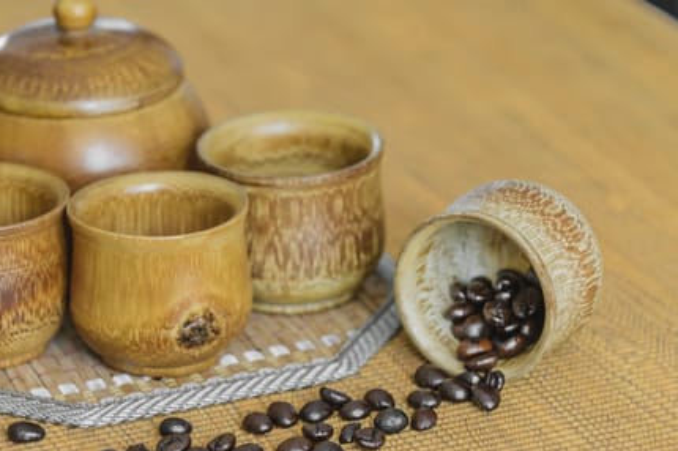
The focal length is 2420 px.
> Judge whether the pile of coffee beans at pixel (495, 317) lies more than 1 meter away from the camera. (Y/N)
N
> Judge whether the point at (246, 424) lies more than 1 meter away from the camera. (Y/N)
N
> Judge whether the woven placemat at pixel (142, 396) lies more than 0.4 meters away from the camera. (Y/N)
Y
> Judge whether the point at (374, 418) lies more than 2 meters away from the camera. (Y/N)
N
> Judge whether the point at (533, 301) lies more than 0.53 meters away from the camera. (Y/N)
Y
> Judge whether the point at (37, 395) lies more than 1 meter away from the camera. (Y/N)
N
